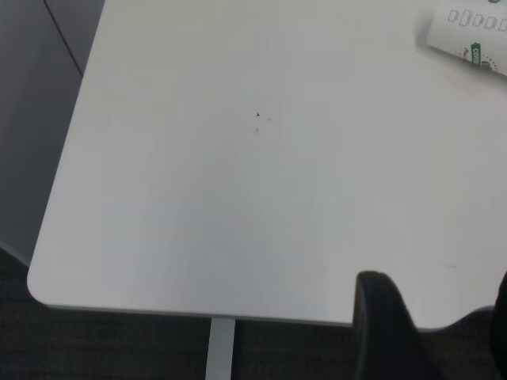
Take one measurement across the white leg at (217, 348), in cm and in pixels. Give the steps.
Actual size ~ 6.0 cm
Edges: (208, 348), (232, 350)
Size in pixels = sqrt((232 - 208)**2 + (350 - 348)**2) = 24 px
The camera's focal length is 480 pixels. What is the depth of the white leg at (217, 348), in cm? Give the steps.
Distance from the camera = focal length * actual size / size in pixels = 480 * 6.0 / 24 = 120.0 cm
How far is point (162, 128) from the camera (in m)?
0.559
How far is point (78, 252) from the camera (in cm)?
49.6
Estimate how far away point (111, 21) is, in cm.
63.3
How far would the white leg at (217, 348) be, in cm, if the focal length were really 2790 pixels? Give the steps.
Distance from the camera = focal length * actual size / size in pixels = 2790 * 6.0 / 24 = 697.5 cm
